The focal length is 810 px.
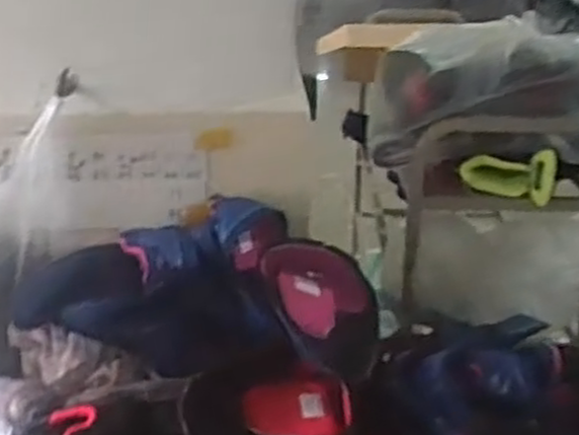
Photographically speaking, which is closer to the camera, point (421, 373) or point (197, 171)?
point (421, 373)

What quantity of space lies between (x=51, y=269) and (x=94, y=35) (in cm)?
35.7

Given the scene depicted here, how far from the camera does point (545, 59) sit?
1460 millimetres

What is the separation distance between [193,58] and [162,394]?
18.59 inches

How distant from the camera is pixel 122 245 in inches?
39.36

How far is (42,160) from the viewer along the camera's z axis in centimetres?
104.3

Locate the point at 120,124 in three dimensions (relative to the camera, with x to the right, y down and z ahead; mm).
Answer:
(-225, -125, 1070)

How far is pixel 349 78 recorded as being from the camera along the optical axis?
262.7 centimetres

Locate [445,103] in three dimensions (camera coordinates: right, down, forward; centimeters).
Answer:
(24.0, -17.5, 125.6)

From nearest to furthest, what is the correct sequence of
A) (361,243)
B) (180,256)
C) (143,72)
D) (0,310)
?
(180,256), (0,310), (143,72), (361,243)

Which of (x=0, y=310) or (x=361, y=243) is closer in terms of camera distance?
(x=0, y=310)

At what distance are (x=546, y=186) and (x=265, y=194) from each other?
0.449m

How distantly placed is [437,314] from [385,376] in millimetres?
335

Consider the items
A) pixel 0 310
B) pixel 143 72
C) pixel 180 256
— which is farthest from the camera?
pixel 143 72

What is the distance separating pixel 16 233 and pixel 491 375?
2.068 ft

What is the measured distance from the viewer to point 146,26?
1156 mm

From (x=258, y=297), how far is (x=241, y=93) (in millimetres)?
302

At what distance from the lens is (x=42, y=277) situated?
1.033 m

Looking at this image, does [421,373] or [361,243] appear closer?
[421,373]

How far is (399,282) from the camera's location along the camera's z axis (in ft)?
4.503

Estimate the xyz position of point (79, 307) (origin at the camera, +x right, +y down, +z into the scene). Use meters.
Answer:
(-0.272, 0.117, 1.035)

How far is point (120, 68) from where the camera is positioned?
46.34 inches

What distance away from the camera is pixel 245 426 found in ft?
3.232
